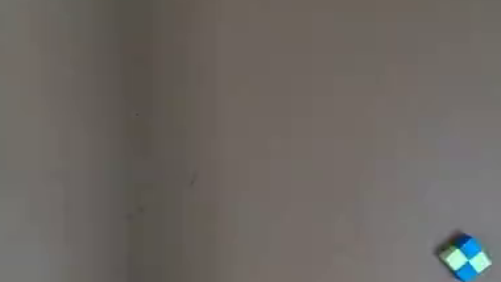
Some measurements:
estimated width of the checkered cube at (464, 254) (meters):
0.043
